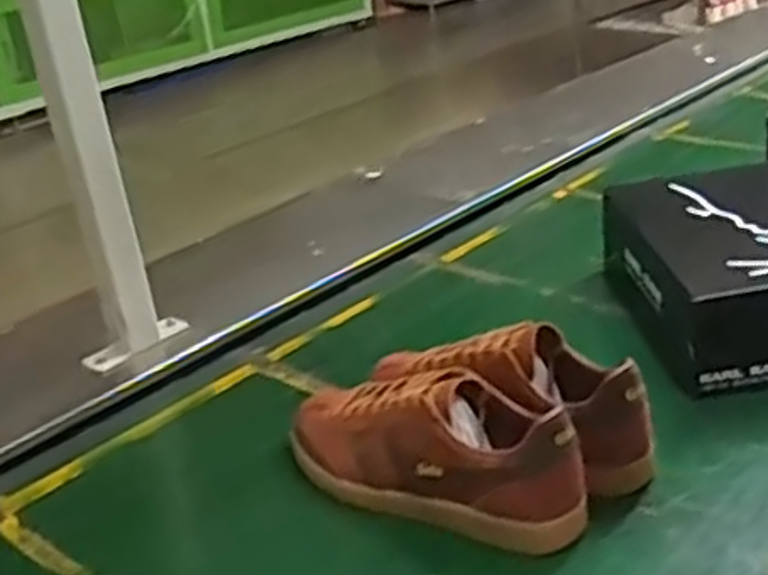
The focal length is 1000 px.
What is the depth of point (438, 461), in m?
0.792
